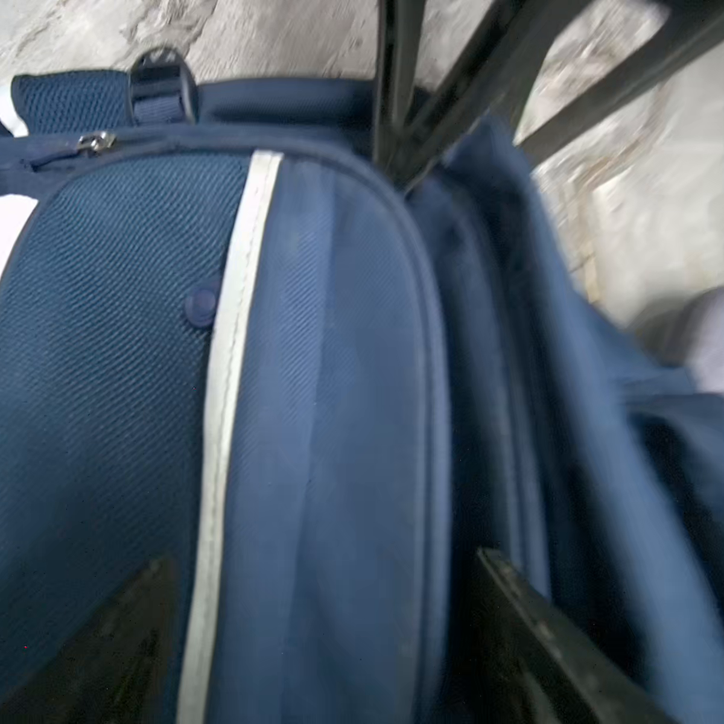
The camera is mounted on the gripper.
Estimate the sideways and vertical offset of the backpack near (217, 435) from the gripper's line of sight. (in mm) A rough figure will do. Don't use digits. twenty-eight millimetres to the left / twenty-six millimetres up
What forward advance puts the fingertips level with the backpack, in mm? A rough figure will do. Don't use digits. seventeen millimetres
